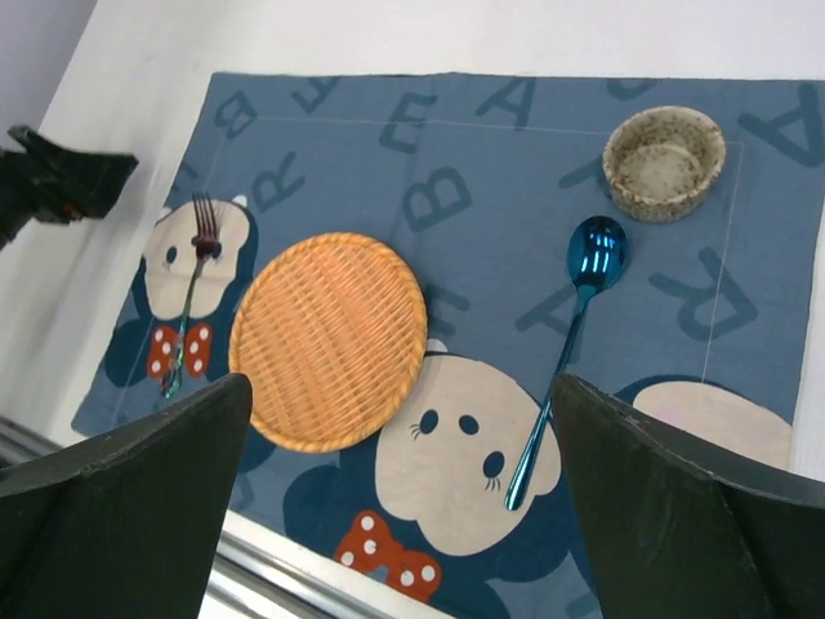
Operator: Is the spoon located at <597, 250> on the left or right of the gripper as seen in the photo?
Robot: right
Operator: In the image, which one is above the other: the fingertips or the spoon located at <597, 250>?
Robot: the spoon located at <597, 250>
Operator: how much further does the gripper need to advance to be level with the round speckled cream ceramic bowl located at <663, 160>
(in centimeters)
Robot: 23.4 cm
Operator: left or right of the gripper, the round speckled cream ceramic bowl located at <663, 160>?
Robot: right
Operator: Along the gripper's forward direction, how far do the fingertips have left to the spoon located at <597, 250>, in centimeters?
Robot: 16.9 cm
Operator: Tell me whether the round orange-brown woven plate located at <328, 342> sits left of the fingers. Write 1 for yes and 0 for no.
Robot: 1
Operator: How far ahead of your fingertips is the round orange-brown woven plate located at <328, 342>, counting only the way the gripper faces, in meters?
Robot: 0.171 m
